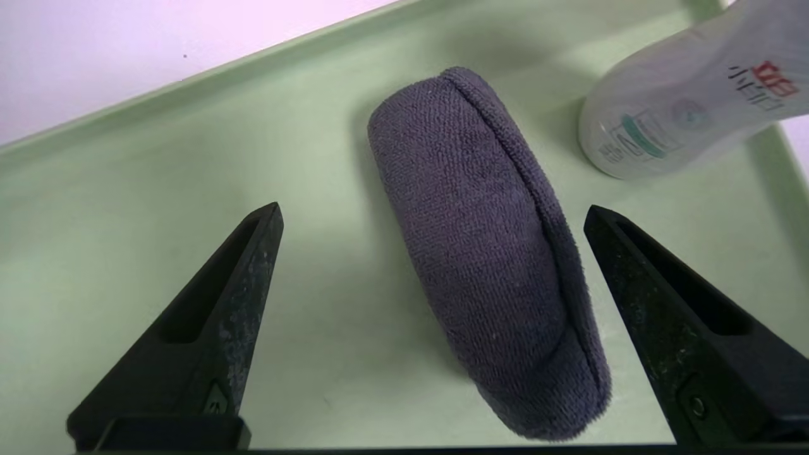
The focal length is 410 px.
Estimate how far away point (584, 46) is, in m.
0.18
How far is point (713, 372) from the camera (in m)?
0.07
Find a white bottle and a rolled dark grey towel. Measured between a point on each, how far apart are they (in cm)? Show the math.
White bottle: pixel (682, 107), depth ≈ 11.6 cm
Rolled dark grey towel: pixel (486, 253), depth ≈ 12.8 cm
Offset across the image ≈ 6.9 cm
Depth offset = 12.8 - 11.6 = 1.2 cm
Total distance = √(offset across the image² + depth offset²) = √(6.9² + 1.2²) = 7.0 cm
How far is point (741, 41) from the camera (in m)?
0.09
